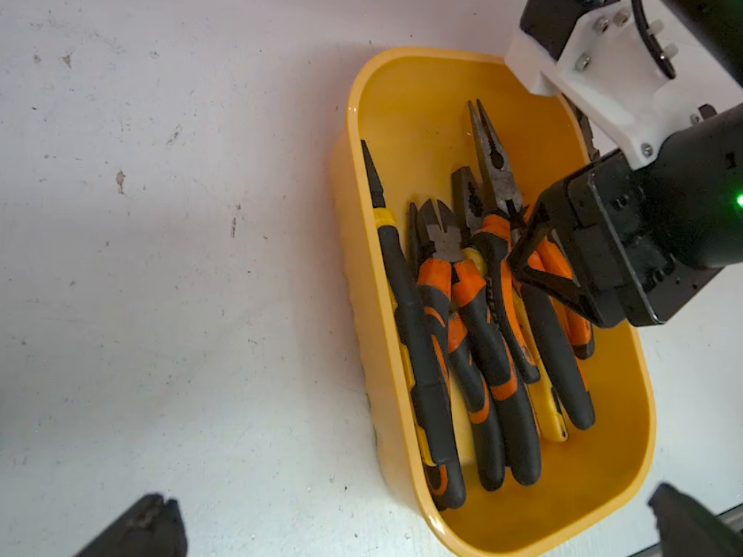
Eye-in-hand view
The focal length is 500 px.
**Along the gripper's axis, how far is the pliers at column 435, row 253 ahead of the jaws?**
Approximately 19 cm.

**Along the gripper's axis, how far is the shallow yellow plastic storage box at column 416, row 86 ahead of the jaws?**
Approximately 24 cm.

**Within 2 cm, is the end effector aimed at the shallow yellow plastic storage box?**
No.

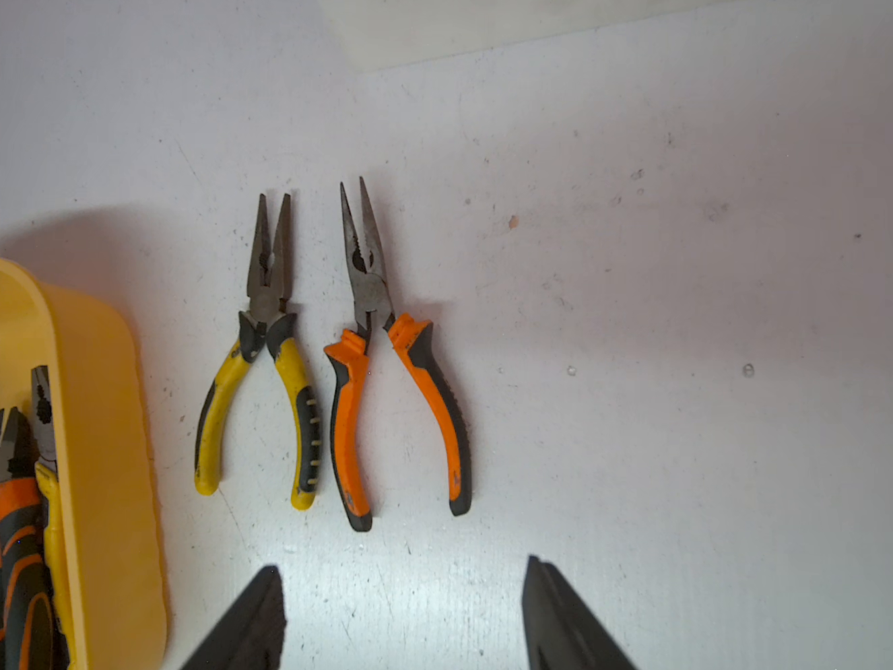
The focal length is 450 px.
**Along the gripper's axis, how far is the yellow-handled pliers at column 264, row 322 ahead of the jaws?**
Approximately 17 cm.

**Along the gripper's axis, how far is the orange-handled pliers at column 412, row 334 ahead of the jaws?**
Approximately 14 cm.

